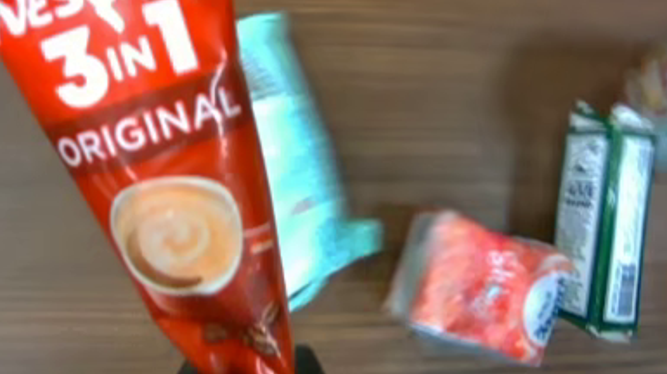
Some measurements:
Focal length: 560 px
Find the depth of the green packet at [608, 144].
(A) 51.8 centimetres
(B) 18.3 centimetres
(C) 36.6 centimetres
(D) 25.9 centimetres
D
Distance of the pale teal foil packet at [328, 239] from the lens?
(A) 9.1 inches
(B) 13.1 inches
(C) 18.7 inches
A
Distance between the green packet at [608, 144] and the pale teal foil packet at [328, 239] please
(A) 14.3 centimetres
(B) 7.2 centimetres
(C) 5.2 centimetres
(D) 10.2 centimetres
A
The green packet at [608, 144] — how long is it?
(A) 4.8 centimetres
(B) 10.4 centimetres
B
